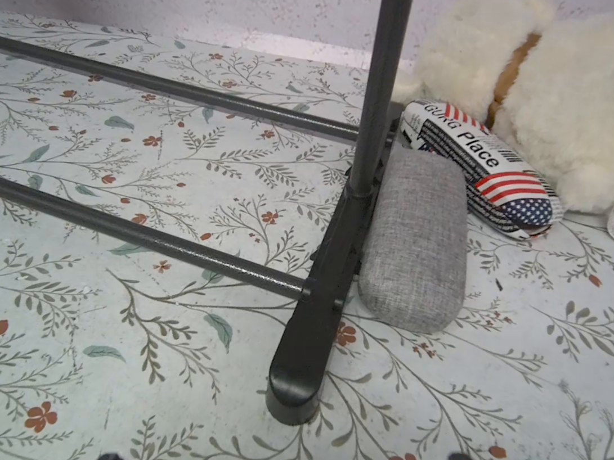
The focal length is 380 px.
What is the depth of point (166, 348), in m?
0.21
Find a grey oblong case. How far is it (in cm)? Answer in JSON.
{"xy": [413, 242], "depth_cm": 23.1}
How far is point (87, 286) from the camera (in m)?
0.24
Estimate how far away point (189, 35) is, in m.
0.55
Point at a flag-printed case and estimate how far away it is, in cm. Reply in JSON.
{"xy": [484, 171], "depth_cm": 29.2}
